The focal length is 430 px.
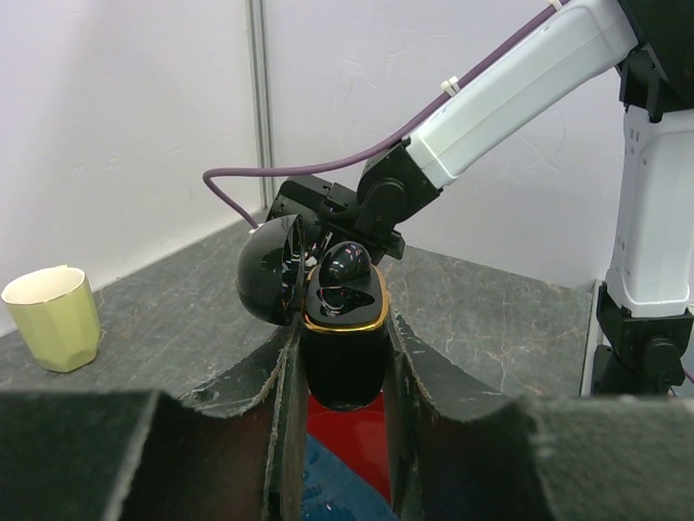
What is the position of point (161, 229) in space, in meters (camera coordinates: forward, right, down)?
(0.806, -0.366, -0.062)

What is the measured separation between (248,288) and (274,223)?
0.03 meters

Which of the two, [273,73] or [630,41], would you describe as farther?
[273,73]

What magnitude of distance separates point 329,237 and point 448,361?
0.33 meters

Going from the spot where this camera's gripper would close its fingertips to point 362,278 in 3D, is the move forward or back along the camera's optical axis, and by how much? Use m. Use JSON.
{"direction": "back", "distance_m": 0.025}

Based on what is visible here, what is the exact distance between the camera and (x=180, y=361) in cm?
54.5

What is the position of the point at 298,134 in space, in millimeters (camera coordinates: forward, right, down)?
(930, -120, -281)

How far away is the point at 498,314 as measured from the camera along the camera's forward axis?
65.7 centimetres

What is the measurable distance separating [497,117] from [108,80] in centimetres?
60.6

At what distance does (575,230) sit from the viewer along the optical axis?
73.3 centimetres

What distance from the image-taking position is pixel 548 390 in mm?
518

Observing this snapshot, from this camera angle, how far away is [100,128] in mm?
657

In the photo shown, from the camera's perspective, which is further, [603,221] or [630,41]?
[603,221]

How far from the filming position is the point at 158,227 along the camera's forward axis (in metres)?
0.80

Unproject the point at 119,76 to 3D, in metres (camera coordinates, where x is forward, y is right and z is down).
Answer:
(0.662, -0.368, -0.292)

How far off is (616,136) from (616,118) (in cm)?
2.6

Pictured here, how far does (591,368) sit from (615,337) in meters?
0.14

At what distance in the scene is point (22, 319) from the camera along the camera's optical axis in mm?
465

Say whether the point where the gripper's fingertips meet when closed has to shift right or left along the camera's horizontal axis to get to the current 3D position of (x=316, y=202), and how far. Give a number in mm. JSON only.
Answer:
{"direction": "left", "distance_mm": 33}

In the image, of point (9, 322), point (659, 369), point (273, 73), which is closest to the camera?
point (659, 369)

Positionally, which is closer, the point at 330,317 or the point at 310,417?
the point at 330,317

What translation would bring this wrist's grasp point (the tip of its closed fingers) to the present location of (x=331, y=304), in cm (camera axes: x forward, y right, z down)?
(-3.8, -0.4, -0.7)

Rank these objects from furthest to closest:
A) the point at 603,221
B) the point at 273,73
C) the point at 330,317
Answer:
1. the point at 273,73
2. the point at 603,221
3. the point at 330,317

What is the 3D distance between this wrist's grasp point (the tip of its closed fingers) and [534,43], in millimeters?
277

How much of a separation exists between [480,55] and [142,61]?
555 millimetres

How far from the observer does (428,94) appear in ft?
2.50

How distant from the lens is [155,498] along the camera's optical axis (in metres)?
0.03
